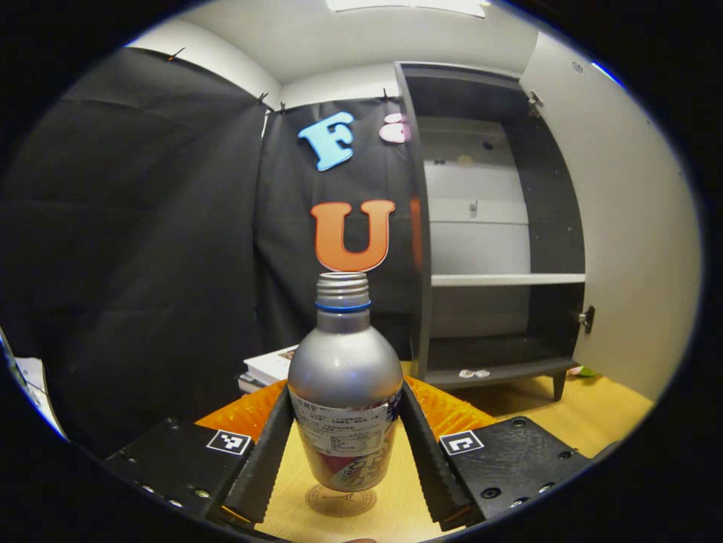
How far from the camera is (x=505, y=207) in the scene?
60.0 centimetres

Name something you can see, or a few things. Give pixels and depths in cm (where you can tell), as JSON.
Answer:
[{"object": "silver bottle", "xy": [344, 385], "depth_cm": 8.8}, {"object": "round coaster", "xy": [340, 502]}, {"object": "dark cabinet", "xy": [503, 226], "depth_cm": 60.3}]

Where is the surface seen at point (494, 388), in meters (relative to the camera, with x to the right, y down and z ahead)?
(0.356, 0.350, 0.499)

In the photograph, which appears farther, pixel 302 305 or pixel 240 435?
pixel 302 305

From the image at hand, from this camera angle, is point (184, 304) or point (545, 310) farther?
point (184, 304)

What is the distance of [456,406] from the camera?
96mm

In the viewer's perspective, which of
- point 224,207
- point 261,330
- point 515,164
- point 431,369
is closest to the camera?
point 431,369

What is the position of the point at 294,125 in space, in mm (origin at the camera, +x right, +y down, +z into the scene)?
(-320, -810, 942)

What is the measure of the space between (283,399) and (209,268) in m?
0.791

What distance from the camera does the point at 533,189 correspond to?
1.722ft

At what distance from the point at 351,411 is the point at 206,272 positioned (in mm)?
825

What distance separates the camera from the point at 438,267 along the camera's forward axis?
63.9 cm

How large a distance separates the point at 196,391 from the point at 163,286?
455mm

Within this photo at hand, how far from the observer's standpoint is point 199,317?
2.244ft

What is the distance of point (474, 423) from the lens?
7.8 cm

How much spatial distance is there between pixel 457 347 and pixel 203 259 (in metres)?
0.837

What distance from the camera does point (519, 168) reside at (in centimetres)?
57.9

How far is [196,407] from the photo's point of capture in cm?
61.8
